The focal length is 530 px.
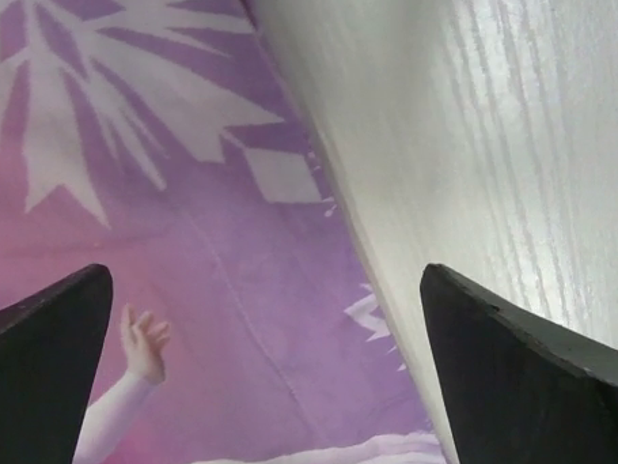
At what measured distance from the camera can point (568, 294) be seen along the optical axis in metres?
0.191

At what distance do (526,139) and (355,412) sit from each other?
0.449ft

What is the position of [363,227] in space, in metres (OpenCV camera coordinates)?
(0.017, -0.001, 0.174)

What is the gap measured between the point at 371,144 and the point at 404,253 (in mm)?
43

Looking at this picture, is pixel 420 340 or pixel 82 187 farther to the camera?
pixel 420 340

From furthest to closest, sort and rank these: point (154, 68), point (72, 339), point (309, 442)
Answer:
point (309, 442) > point (154, 68) > point (72, 339)

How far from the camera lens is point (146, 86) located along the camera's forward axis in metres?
0.142

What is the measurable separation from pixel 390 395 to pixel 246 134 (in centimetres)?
13.1

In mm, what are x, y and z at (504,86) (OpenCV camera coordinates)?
(53, -39, 144)

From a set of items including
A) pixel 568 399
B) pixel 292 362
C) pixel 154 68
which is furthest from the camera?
pixel 292 362

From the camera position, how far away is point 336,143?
0.155 meters

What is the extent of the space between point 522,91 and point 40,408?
13.9 cm

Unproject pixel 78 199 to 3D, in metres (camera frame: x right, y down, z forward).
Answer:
(-0.074, -0.010, 0.166)

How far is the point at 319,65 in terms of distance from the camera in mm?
141

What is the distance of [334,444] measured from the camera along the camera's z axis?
248 mm

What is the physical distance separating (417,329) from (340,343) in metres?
0.029

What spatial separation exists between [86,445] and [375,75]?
22.9cm

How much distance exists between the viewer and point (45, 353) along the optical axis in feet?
0.341

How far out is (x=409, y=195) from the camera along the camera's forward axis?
166 millimetres

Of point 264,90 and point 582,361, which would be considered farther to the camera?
point 264,90

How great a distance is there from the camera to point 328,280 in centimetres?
18.6

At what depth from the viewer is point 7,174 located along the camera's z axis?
162 mm

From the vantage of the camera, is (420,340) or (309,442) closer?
(420,340)
